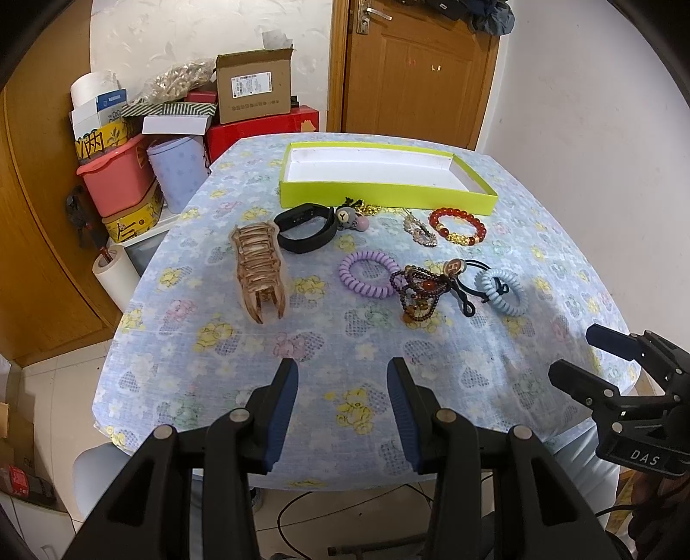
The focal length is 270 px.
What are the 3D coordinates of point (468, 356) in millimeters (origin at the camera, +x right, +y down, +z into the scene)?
(94, 45, 176)

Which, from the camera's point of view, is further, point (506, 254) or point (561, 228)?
point (561, 228)

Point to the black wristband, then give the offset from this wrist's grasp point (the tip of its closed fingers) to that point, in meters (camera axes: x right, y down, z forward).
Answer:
(305, 229), offset (-0.036, -0.102, 0.130)

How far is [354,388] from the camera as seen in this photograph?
0.159 m

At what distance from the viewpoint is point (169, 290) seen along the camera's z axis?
0.201m

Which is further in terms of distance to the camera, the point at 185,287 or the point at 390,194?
the point at 390,194

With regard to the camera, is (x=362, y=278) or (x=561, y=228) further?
(x=561, y=228)

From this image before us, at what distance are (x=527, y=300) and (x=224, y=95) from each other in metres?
0.927

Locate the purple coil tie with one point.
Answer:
(368, 275)

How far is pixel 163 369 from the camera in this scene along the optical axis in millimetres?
153

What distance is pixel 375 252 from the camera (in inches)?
9.19

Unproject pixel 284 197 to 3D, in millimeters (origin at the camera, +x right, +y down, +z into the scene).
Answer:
(-64, -111, 278)

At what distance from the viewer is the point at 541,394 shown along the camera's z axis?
6.00 inches

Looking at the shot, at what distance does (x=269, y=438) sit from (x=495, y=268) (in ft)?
0.834

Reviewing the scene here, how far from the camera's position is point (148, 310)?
184mm

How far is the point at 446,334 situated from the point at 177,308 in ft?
0.707

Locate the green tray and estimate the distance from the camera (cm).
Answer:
(384, 192), 28.3 cm

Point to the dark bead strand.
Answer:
(416,291)

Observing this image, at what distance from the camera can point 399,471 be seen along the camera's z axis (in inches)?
4.87

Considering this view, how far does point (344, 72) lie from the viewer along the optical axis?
0.773 meters

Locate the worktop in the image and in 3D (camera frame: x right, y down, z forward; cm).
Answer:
(224, 345), at (-8.3, 3.5, 17.2)

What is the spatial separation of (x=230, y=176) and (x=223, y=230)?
5.72 inches
